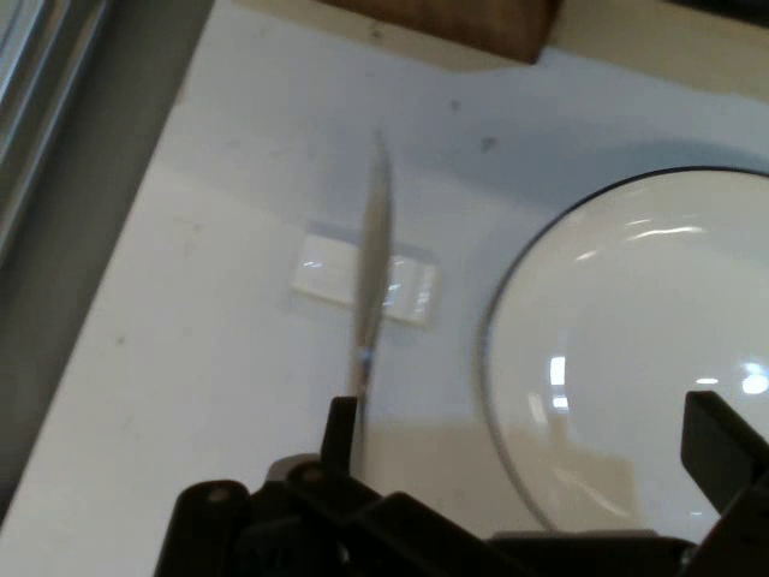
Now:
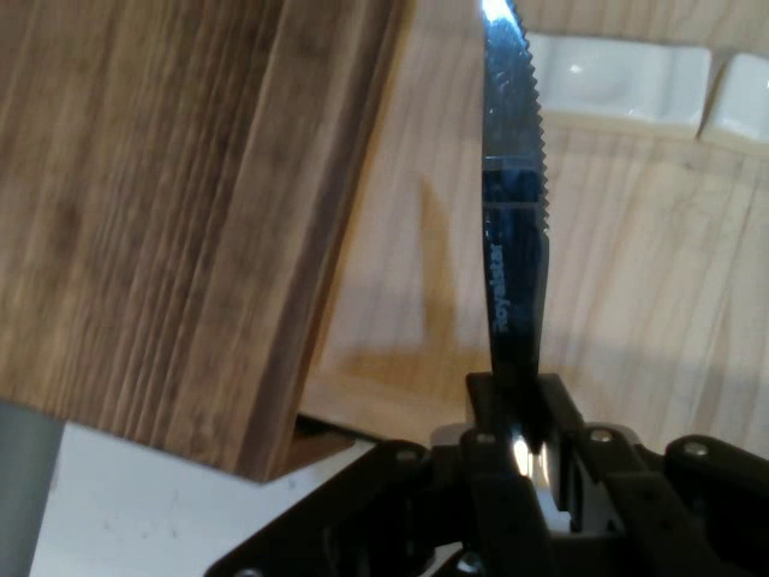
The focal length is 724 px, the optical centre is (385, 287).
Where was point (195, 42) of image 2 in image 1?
out of view
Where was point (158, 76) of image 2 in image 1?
out of view
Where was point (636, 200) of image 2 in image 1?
out of view
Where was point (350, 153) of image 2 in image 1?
out of view
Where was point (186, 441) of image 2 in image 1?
out of view
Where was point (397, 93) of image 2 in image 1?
out of view
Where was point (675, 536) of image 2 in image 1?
on the gripper
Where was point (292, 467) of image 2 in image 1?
out of view
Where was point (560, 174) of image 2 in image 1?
out of view
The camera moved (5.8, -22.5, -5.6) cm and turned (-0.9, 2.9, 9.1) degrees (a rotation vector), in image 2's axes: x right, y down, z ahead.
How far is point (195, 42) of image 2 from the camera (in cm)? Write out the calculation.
In image 1: out of view, so can't triangulate
Estimated depth ~ 33.0 cm
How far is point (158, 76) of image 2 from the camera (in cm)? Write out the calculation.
In image 1: out of view, so can't triangulate
Estimated depth ~ 33.4 cm
